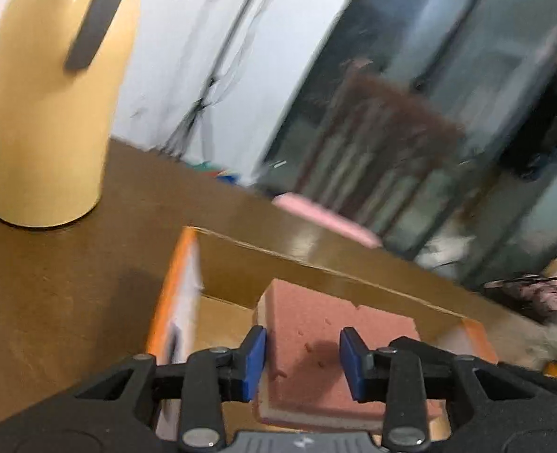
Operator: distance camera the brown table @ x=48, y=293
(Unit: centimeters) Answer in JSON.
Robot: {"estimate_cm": 24.0}
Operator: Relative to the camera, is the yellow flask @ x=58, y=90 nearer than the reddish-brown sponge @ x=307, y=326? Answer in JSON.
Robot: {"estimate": false}
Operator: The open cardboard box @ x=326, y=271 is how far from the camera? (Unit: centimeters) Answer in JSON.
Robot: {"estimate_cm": 31.7}
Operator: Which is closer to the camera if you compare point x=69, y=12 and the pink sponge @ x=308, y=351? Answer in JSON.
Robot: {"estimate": "pink sponge @ x=308, y=351"}
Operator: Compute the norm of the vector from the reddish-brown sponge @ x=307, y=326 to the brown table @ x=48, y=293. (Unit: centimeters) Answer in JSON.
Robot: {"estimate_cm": 22.0}
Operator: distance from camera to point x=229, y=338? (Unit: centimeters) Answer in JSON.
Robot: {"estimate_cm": 29.1}
